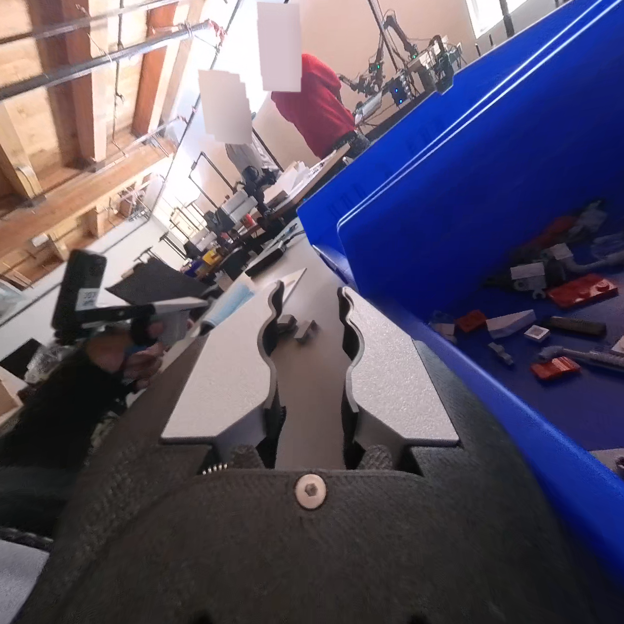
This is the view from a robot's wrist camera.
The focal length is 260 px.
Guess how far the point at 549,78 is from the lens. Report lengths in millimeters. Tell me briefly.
The distance from the camera to the point at 549,78 is 157 mm.
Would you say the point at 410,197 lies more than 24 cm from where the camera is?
No.
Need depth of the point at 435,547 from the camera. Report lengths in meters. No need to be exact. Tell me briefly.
The camera sees the point at 435,547 at a depth of 0.04 m.
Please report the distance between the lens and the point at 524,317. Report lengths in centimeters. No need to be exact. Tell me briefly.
From the viewpoint of this photo, the point at 524,317 is 15 cm away.
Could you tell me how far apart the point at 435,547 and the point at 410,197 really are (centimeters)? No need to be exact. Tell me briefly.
The real-world distance between the point at 435,547 and the point at 410,197 is approximately 18 cm.
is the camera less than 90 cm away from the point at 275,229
No.
